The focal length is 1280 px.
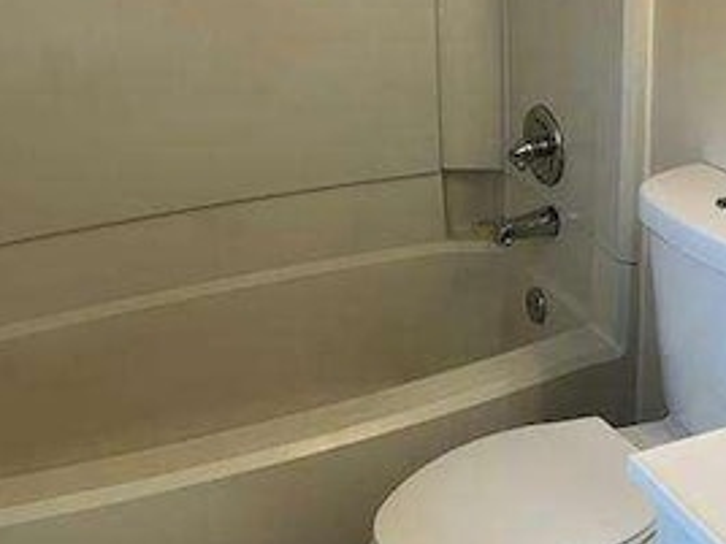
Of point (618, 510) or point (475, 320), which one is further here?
point (475, 320)

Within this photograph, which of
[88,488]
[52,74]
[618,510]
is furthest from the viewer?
[52,74]

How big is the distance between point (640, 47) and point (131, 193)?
115 centimetres

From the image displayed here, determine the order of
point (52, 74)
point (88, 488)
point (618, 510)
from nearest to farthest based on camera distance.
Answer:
point (618, 510)
point (88, 488)
point (52, 74)

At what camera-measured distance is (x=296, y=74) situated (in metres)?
2.77

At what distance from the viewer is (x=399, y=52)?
281 cm

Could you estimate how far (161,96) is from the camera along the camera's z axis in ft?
8.85

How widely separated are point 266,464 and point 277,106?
87 centimetres

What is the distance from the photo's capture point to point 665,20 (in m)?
2.09

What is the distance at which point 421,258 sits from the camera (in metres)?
2.90

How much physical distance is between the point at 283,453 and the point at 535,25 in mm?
986

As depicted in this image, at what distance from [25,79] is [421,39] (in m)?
0.81

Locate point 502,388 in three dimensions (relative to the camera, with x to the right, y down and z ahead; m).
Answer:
(0.25, 0.21, 2.32)

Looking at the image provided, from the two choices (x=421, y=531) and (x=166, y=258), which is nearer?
(x=421, y=531)

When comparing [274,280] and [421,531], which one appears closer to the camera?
[421,531]

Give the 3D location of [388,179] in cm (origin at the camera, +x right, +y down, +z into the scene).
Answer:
(6, -21, 292)

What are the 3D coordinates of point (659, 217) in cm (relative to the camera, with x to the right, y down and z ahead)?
(44, -8, 186)

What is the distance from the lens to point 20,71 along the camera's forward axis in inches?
102

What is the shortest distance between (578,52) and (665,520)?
4.07 ft

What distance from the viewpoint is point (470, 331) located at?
2915 millimetres

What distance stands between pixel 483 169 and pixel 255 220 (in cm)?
52

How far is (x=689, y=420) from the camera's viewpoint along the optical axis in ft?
6.46

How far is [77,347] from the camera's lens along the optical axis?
2.77 meters
